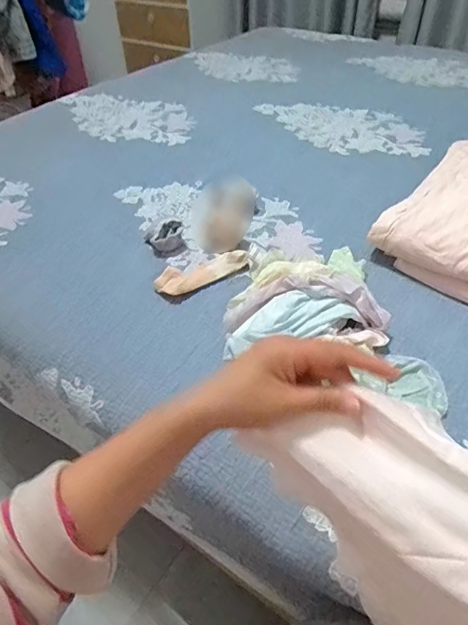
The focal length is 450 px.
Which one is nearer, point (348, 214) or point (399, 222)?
point (399, 222)

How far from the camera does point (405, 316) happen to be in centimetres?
63.8

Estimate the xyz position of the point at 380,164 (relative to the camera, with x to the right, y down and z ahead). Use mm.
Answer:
(295, -298, 910)

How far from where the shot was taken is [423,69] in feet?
3.886

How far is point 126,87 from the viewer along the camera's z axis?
961 millimetres

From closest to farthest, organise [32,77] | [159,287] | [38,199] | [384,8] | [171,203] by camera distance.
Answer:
[159,287]
[38,199]
[171,203]
[32,77]
[384,8]

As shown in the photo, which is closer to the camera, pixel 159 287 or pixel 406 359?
pixel 406 359

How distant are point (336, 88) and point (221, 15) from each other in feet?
2.034

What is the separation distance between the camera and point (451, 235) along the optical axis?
629mm

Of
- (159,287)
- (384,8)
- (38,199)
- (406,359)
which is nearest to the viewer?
(406,359)

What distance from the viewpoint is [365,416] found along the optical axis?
0.306 meters

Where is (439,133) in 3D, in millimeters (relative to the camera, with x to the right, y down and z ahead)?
(451, -393, 995)

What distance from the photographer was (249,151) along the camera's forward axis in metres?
0.917

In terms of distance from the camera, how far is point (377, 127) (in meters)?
0.995

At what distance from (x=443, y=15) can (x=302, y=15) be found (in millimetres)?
437

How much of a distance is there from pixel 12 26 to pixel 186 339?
25.89 inches

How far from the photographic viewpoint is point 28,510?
318 millimetres

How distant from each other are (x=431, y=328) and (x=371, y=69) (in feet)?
2.842

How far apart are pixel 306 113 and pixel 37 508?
972 millimetres

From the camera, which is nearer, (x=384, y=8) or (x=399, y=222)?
(x=399, y=222)

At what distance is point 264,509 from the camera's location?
18.80 inches

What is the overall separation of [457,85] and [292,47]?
44.1 centimetres

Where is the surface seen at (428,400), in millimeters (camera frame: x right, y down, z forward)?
(232, 105, 538)
